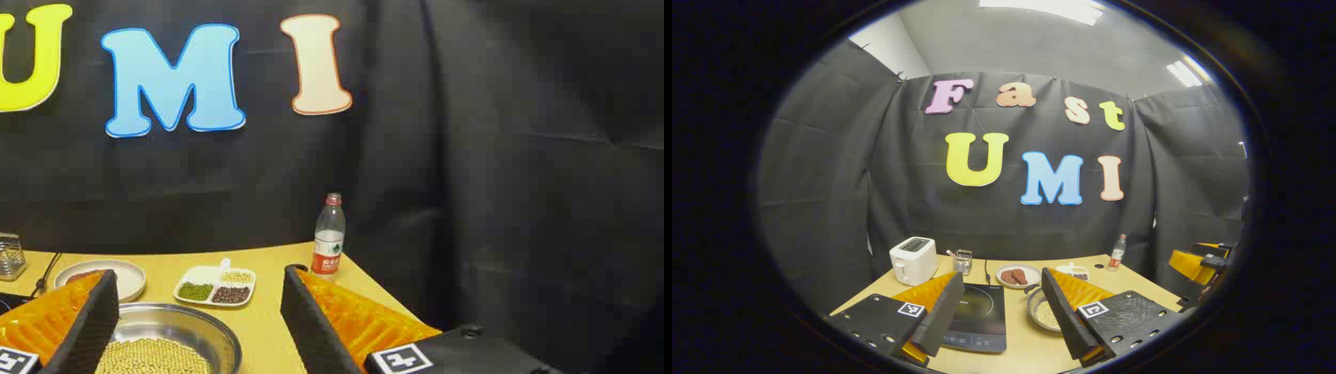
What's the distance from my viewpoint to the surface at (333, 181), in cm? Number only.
98.1
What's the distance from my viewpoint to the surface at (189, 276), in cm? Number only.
69.3
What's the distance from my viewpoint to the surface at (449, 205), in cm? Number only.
100.6
